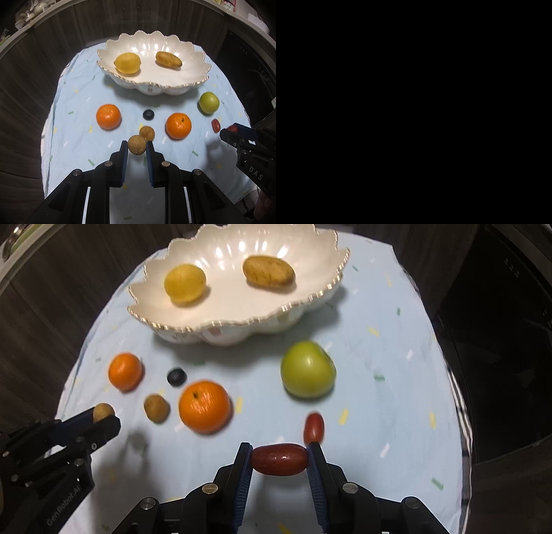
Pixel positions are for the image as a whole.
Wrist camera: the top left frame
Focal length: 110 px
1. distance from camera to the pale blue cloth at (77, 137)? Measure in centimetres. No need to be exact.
~18 centimetres
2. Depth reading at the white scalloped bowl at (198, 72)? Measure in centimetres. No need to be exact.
~22 centimetres
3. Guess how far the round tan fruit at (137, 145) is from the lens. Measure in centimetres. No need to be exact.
~11 centimetres
